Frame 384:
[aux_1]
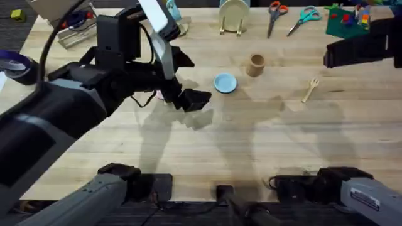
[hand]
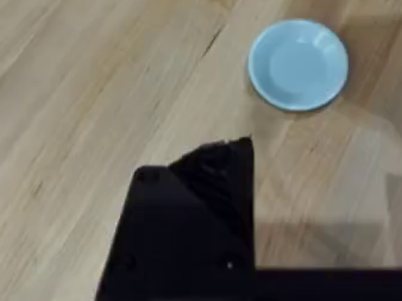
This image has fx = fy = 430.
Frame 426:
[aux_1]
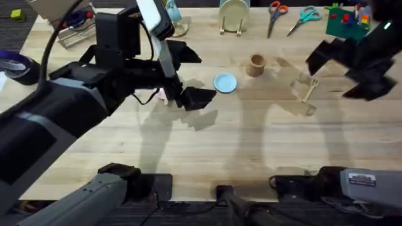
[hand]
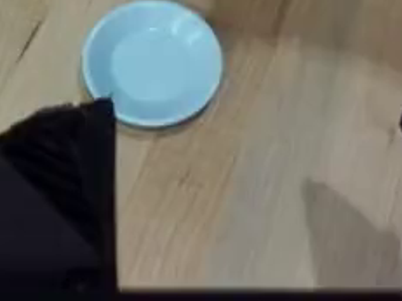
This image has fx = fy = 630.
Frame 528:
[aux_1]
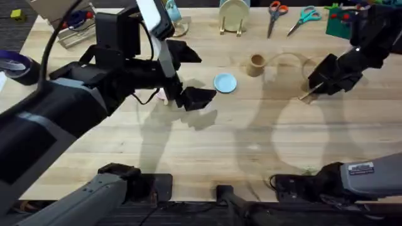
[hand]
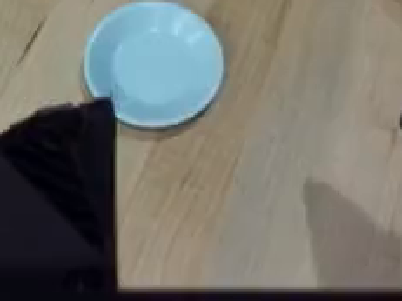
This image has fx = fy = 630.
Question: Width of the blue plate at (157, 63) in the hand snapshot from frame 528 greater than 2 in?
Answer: yes

